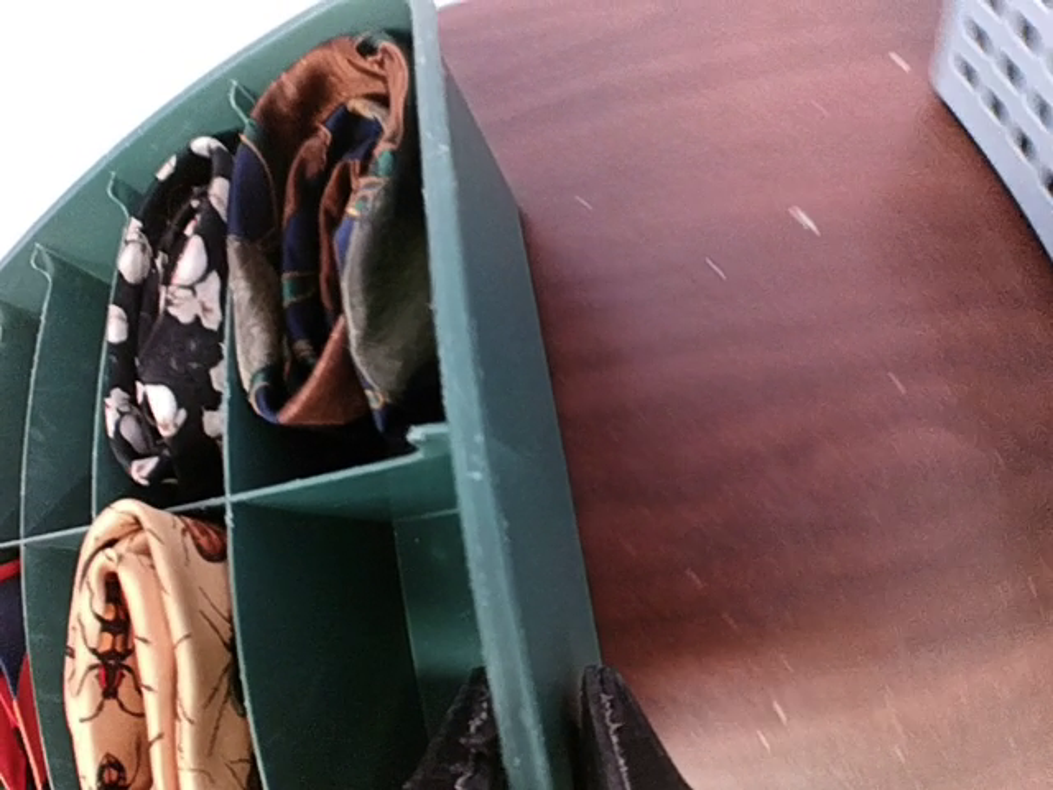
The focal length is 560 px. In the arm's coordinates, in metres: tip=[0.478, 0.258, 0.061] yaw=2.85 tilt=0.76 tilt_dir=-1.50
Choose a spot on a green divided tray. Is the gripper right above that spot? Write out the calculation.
Green divided tray: pixel (389, 576)
Spot straight below the gripper: (600, 649)
Error right in the picture: about -0.053 m
Error up in the picture: about 0.020 m
Picture right, in the arm's axes = (cos(yaw), sin(yaw)) = (cos(2.85), sin(2.85)) = (-0.958, 0.287)
Picture up, in the arm's axes = (-sin(yaw), cos(yaw)) = (-0.287, -0.958)
Move = error right * picture right + error up * picture up = -0.053 * (-0.958, 0.287) + 0.020 * (-0.287, -0.958) = (0.045, -0.034) m
Goal = tip + move = (0.478, 0.258) + (0.045, -0.034) = (0.523, 0.224) m
Length of the move = sqrt(0.045^2 + (-0.034)^2) = 0.056 m
Lined up (within 0.02 m)? 0.056 >= 0.02, so no
